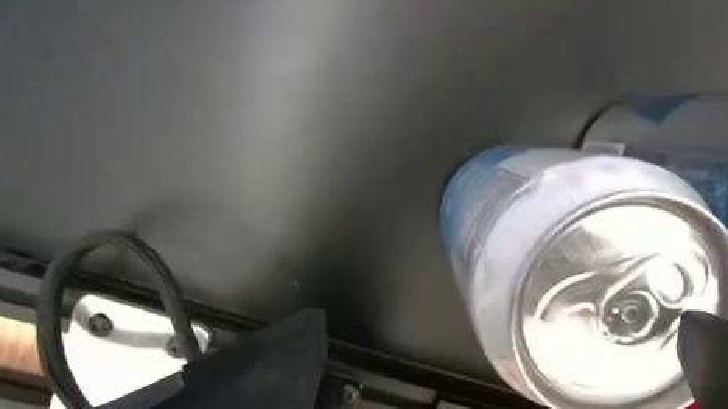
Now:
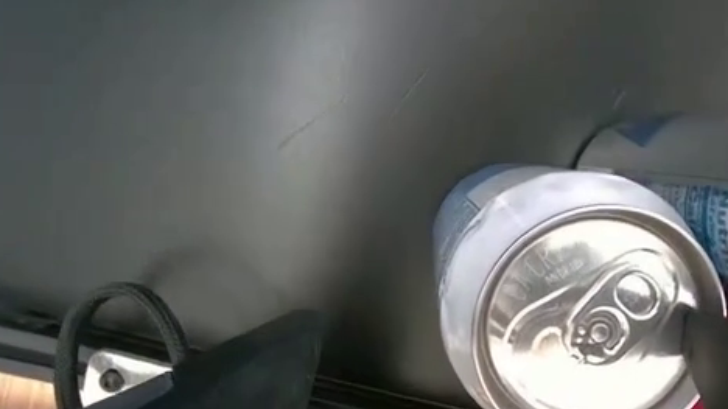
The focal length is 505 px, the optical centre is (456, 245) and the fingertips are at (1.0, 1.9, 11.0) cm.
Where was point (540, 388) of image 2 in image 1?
[565, 363]
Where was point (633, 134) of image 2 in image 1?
[648, 112]
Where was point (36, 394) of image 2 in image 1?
[12, 335]
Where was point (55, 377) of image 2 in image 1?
[38, 328]
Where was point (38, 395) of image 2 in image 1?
[14, 337]
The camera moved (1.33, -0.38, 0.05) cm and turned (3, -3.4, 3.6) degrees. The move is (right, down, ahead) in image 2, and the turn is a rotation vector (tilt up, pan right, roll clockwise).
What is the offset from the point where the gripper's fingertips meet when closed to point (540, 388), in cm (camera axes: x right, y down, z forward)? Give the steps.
Same point in image 1: (565, 363)
Lens distortion: small
Corrected for the turn = (565, 363) rotated by (-3, 3.4, -3.6) degrees = (607, 385)
Disparity in x = 607 - 540 = 67 px
Pixels from centre = 607 - 456 = 151 px
Depth = (focal length · move right - pixels from centre · move ahead) / disparity = (505 · 1.33 - 151 · 0.05) / 67 = (671.65 - 7.55) / 67 = 664.1 / 67 = 9.9 cm
Right of the camera = (x - centre x) · depth / focal length = (540 - 456) · 9.9 / 505 = 1.6 cm
Down from the camera = (y - centre y) · depth / focal length = (388 - 245) · 9.9 / 505 = 2.8 cm
Offset = (right, down, depth) - fingertips = (1.6, 2.8, 9.9) - (1.0, 1.9, 11.0) = (0.6, 0.9, -1.1) cm
Would closing now pinch that exact spot? yes
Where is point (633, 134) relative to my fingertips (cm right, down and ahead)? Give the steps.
Same point in image 1: (648, 112)
Lens distortion: small
Corrected for the turn = (648, 112) rotated by (-3, 3.4, -3.6) degrees = (672, 124)
Disparity in x = 672 - 633 = 39 px
Pixels from centre = 672 - 456 = 216 px
Depth = (focal length · move right - pixels from centre · move ahead) / disparity = (505 · 1.33 - 216 · 0.05) / 39 = (671.65 - 10.8) / 39 = 660.85 / 39 = 16.9 cm
Right of the camera = (x - centre x) · depth / focal length = (633 - 456) · 16.9 / 505 = 5.9 cm
Down from the camera = (y - centre y) · depth / focal length = (134 - 245) · 16.9 / 505 = -3.7 cm
Offset = (right, down, depth) - fingertips = (5.9, -3.7, 16.9) - (1.0, 1.9, 11.0) = (4.9, -5.6, 5.9) cm
Would closing now pinch that exact spot? no
